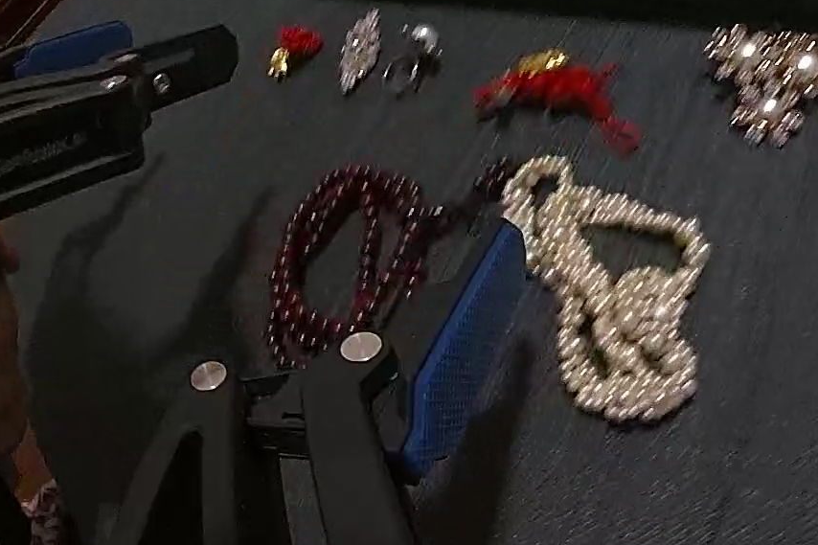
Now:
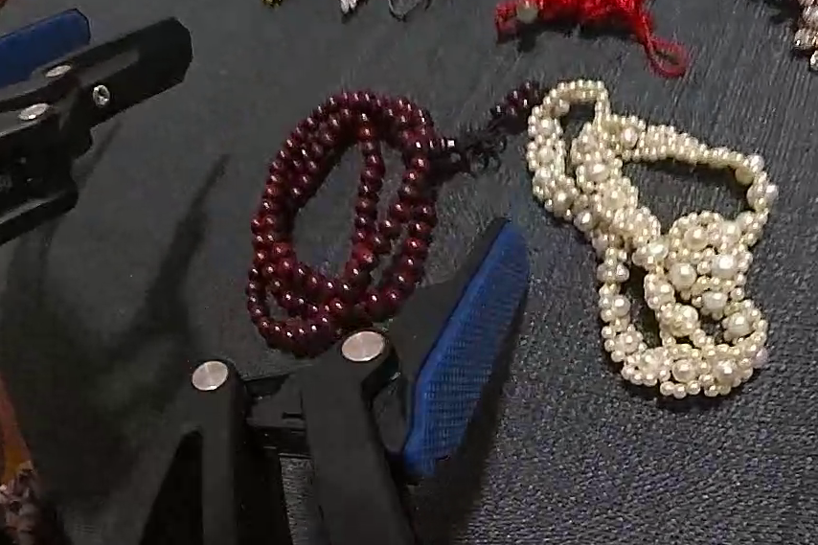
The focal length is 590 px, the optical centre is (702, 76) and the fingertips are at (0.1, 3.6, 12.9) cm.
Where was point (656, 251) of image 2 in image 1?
[606, 299]
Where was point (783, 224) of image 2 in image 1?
[715, 278]
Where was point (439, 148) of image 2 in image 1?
[429, 214]
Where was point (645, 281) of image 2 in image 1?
[595, 325]
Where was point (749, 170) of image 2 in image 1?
[686, 233]
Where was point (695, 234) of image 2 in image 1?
[638, 286]
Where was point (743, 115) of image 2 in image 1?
[685, 185]
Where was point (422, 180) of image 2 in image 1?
[415, 241]
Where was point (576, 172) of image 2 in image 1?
[542, 235]
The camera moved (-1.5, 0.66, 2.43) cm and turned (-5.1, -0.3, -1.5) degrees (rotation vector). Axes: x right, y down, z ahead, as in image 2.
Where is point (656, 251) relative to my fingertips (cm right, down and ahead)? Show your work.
Same point in image 1: (606, 299)
Lens distortion: too large to triangulate
Depth: about 11.2 cm
Right of the camera = (x - centre x) * depth / focal length = (656 - 702) * 11.2 / 590 = -0.9 cm
Down from the camera = (y - centre y) * depth / focal length = (251 - 76) * 11.2 / 590 = 3.3 cm
Offset = (right, down, depth) - fingertips = (-0.9, 3.3, 11.2) - (0.1, 3.6, 12.9) = (-1.0, -0.3, -1.7) cm
Is that point where the fingertips would close? yes
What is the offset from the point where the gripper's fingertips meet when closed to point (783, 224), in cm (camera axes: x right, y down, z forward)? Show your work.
Same point in image 1: (715, 278)
Lens distortion: small
With the camera's turn undone = (715, 278) rotated by (5.1, 0.3, 1.5) degrees = (713, 221)
Shift in x = 713 - 783 = -70 px
Pixels from centre = 713 - 702 = 11 px
Depth = (focal length * move right - pixels from centre * move ahead) / shift = (590 * (-1.5) - 11 * 2.43) / (-70) = (-885 - 26.73) / (-70) = -911.73 / (-70) = 13.0 cm
Right of the camera = (x - centre x) * depth / focal length = (783 - 702) * 13.0 / 590 = 1.8 cm
Down from the camera = (y - centre y) * depth / focal length = (224 - 76) * 13.0 / 590 = 3.3 cm
Offset = (right, down, depth) - fingertips = (1.8, 3.3, 13.0) - (0.1, 3.6, 12.9) = (1.7, -0.3, 0.1) cm
Is that point where the fingertips would close? yes
